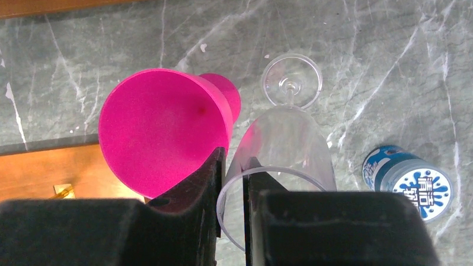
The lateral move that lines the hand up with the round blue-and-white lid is 7.2 in to the right.
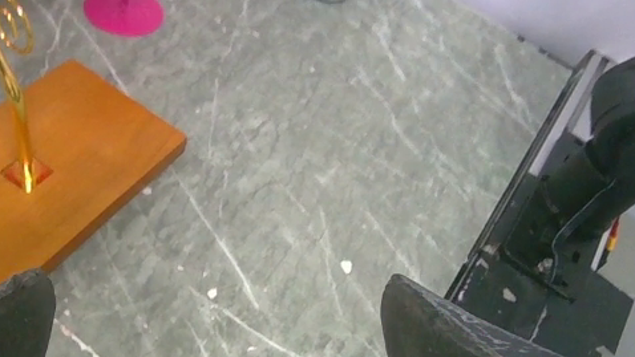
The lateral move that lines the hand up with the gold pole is 7.8 in to the left.
